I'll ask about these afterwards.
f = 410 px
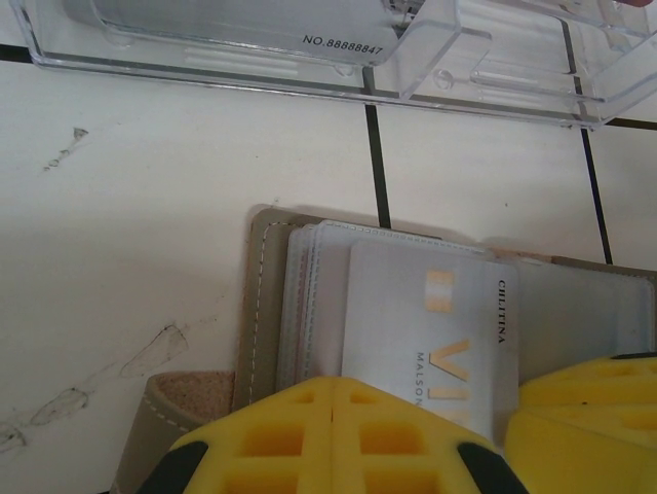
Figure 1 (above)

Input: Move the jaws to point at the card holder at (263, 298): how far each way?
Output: Shift 17 mm to the left and 17 mm up.
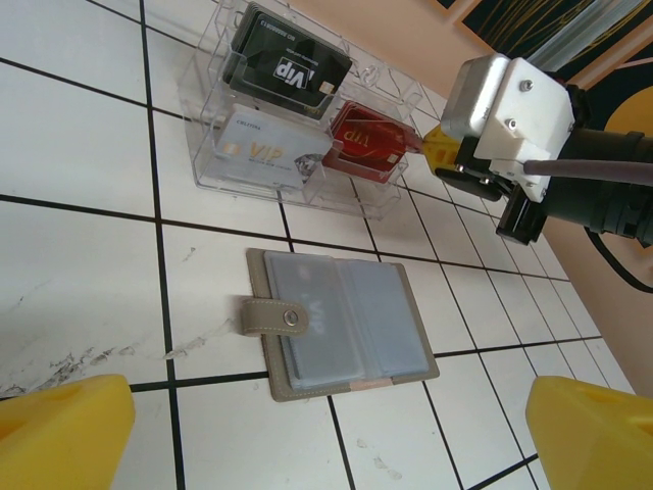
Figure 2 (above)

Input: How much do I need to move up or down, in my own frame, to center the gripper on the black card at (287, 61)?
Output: Jog 63 mm up.
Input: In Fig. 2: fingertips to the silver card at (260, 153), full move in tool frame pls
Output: 49 mm to the left, 3 mm up and 222 mm forward to reach the silver card at (260, 153).
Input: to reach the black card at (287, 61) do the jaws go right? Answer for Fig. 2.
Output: Nope
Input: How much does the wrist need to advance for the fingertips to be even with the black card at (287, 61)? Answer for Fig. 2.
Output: About 244 mm.
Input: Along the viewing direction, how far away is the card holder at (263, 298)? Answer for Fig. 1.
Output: Roughly 101 mm.
